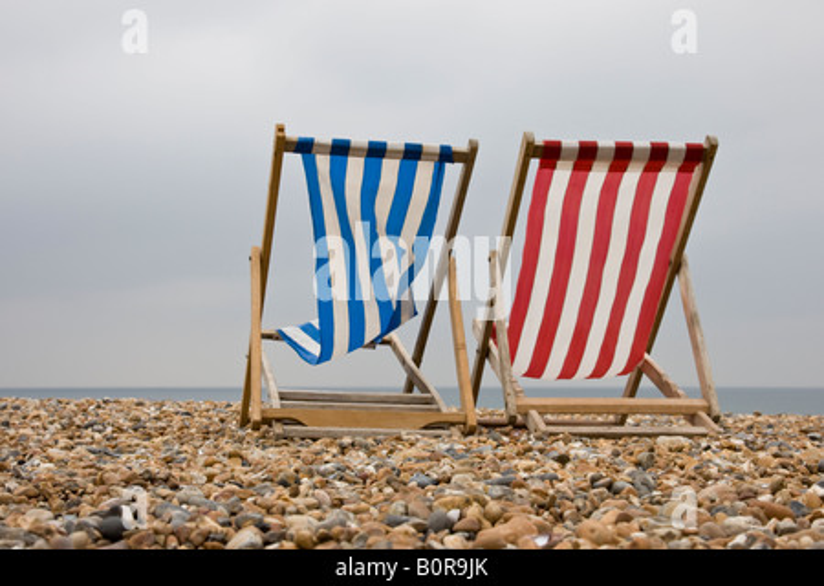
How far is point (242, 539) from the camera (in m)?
2.186
